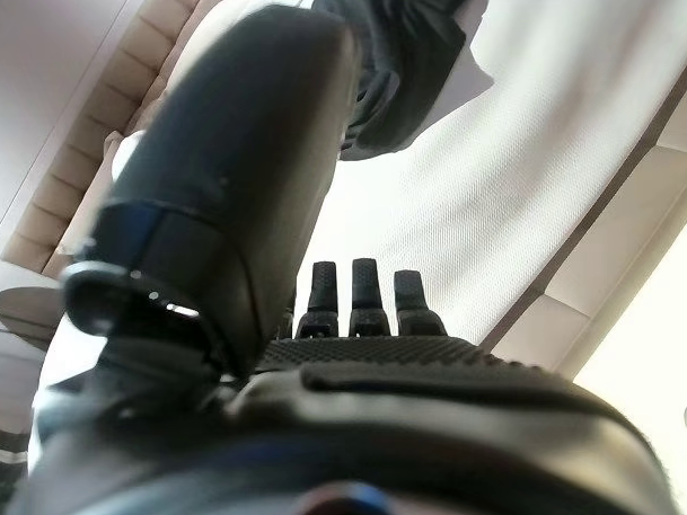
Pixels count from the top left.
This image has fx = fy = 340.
> need distance the spot at (461,38) to the black garment at (402,50)
Straight line: 3.0 inches.
> Work out how far the black garment at (402,50) is from the camera's viewpoint.
Looks like 15.2 inches.
> Say the depth of the spot at (422,60).
Roughly 15.7 inches from the viewpoint.
> Report the depth value at the spot at (461,38).
I'd estimate 15.8 inches.
> Report the depth value at the spot at (376,15).
Approximately 15.2 inches.
> What's the camera depth reading for the spot at (416,79)?
That's 15.7 inches.
> Report the depth value at the spot at (406,63).
It's about 15.4 inches away.
